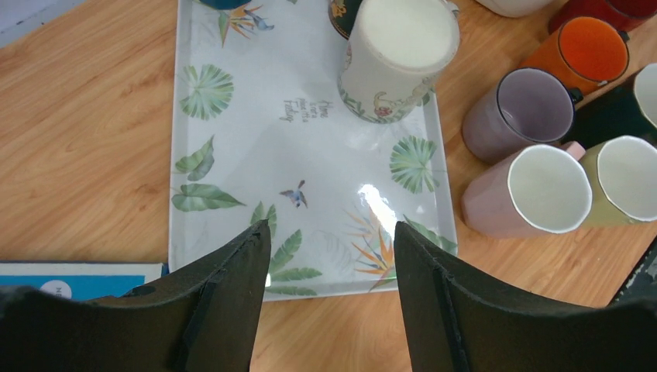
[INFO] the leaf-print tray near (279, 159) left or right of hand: Left
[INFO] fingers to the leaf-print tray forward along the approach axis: 0.187 metres
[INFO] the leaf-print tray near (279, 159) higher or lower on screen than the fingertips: Higher
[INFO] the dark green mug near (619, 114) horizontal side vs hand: Right
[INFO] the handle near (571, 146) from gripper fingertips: 0.301 metres
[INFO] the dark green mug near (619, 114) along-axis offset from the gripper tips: 0.206 metres
